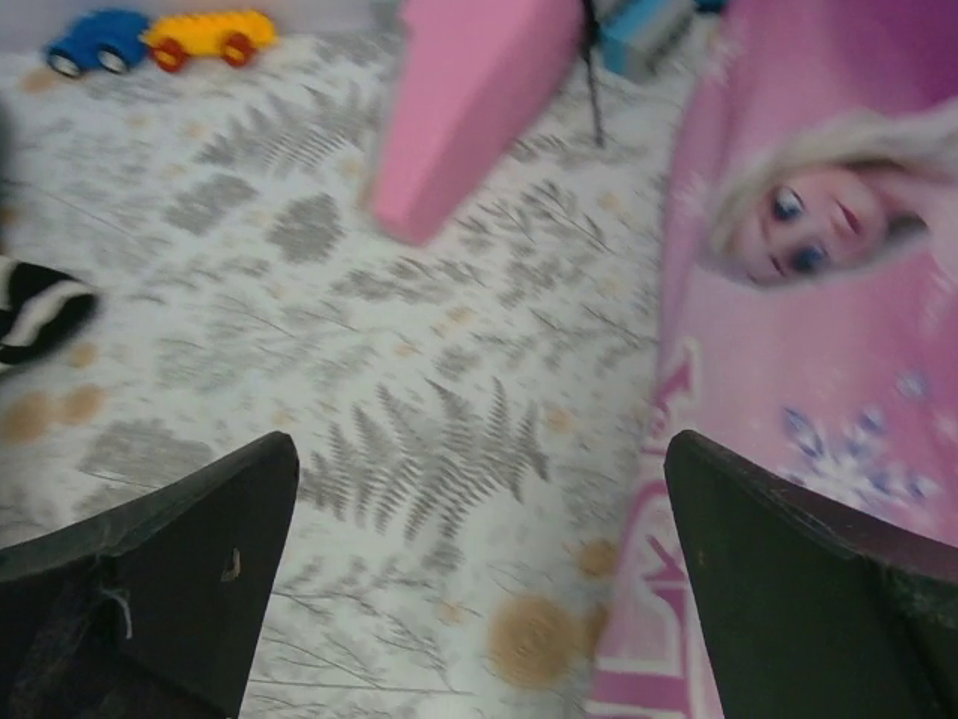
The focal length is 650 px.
How far forward along the gripper's pointing direction does the floral cloth located at column 478, row 556 sit relative to the gripper's fingertips? Roughly is fine. Don't use digits.
Six centimetres.
